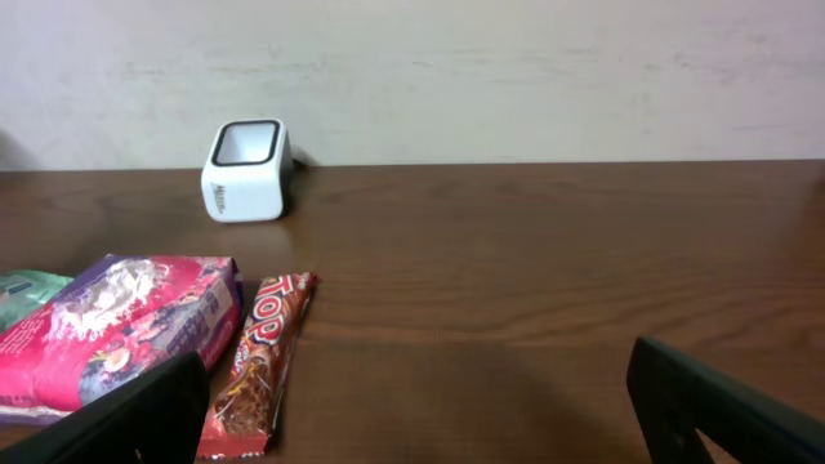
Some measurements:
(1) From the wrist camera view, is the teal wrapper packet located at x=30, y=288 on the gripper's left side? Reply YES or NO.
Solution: YES.
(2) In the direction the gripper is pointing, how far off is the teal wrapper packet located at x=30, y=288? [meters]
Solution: About 0.211m.
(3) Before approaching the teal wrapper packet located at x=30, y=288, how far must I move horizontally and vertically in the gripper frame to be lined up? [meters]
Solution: 0.307m left, 0.110m down.
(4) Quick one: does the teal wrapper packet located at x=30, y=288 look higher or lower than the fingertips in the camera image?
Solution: Higher.
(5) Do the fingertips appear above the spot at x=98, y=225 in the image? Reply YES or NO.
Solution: NO.
